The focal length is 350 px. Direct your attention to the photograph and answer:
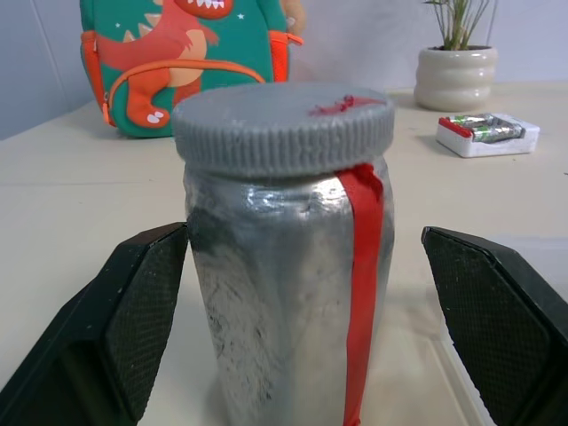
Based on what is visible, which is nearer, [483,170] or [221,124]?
[221,124]

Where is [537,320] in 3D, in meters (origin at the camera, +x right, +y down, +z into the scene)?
(0.044, 0.019, 0.060)

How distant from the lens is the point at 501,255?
75mm

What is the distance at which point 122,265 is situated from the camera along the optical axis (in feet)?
0.231

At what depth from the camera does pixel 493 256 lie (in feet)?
0.243

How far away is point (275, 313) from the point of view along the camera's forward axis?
0.078m

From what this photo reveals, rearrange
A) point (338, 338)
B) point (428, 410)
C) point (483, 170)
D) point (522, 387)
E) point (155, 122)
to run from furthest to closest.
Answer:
point (155, 122), point (483, 170), point (428, 410), point (338, 338), point (522, 387)

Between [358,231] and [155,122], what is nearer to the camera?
[358,231]

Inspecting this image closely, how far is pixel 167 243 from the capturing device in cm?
8.5

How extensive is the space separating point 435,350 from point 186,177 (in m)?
0.118

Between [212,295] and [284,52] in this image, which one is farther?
[284,52]

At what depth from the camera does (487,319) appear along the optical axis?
0.236 ft

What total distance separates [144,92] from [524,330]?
408 millimetres

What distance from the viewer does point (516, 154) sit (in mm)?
332

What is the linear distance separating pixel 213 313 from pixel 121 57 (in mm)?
372

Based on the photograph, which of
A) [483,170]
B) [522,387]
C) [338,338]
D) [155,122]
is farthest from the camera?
[155,122]

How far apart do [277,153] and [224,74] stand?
37.7 cm

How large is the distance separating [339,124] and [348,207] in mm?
17

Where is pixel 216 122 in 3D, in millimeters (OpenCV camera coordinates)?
(-13, -18, 69)

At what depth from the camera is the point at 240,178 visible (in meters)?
0.071

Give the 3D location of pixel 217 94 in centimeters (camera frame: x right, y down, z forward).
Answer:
(-1.5, -2.7, 7.8)

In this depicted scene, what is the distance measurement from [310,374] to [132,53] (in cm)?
39.2

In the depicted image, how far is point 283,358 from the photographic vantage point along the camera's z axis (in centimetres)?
8.4
